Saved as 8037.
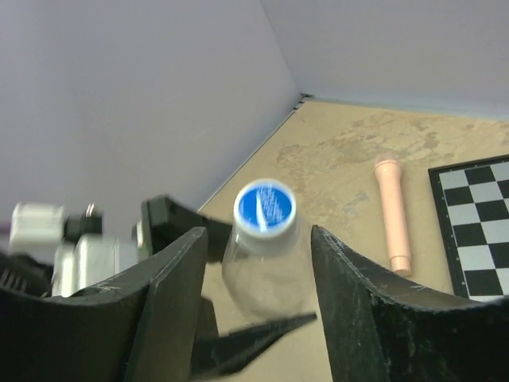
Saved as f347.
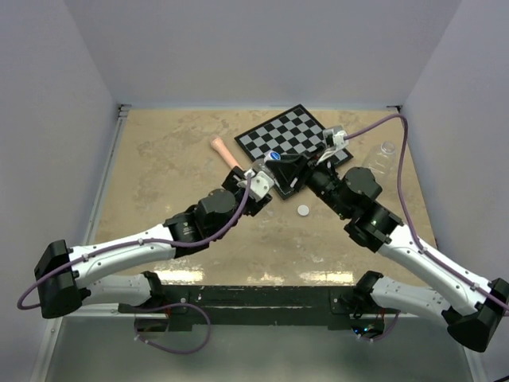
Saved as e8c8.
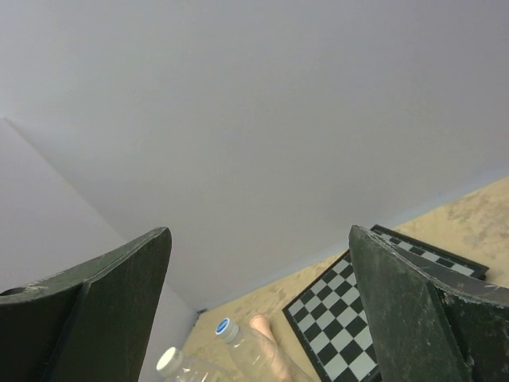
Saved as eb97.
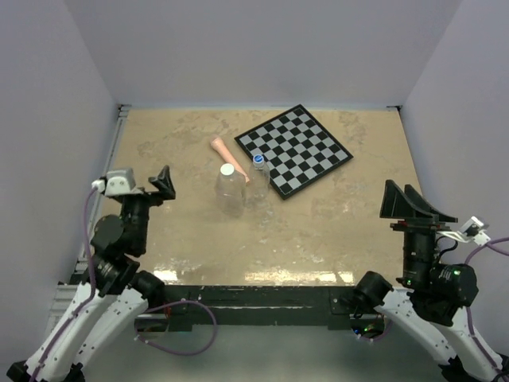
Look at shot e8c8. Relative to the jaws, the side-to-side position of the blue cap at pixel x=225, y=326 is 0.05 m left.
